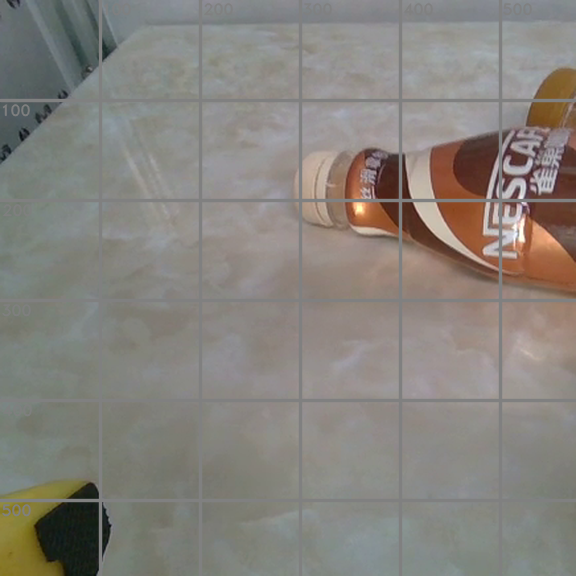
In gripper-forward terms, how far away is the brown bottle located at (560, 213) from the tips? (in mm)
About 92 mm.

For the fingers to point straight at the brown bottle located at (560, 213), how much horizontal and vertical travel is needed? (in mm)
64 mm to the right, 31 mm up.

